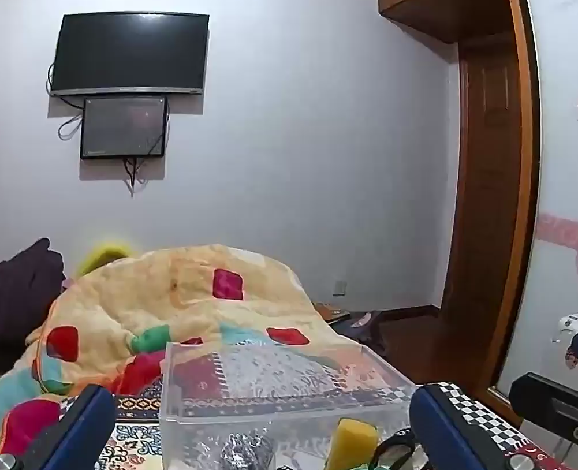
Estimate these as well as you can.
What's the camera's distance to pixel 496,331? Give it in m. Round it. 1.27 metres
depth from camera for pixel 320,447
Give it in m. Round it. 0.27 metres
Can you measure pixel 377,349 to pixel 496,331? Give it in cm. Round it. 66 centimetres
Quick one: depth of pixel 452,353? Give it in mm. 1893 millimetres
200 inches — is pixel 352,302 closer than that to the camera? yes
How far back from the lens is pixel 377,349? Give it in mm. 1745 millimetres
